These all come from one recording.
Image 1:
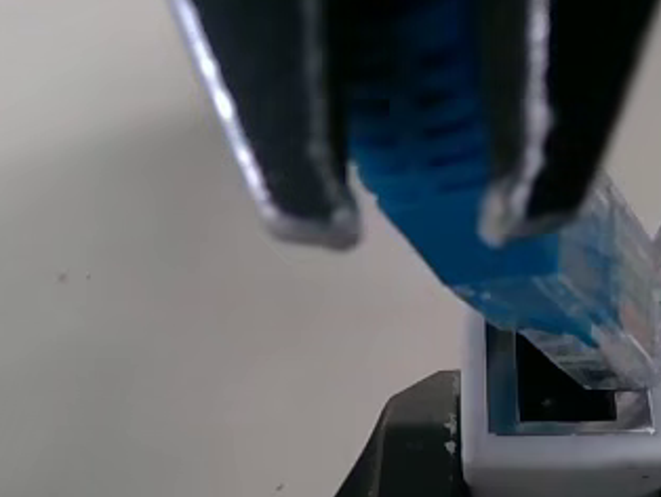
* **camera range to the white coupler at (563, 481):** 0.066 m
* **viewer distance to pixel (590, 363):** 0.061 m
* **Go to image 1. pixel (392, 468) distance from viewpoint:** 0.069 m
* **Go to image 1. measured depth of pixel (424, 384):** 0.080 m
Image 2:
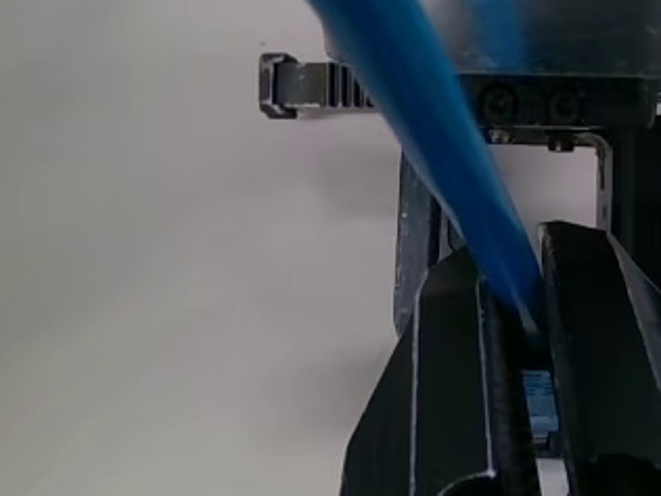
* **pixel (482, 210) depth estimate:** 0.068 m
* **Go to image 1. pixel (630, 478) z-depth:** 0.065 m
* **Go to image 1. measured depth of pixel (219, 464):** 0.098 m
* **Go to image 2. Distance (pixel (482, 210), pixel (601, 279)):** 0.016 m
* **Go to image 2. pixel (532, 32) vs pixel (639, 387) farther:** pixel (532, 32)
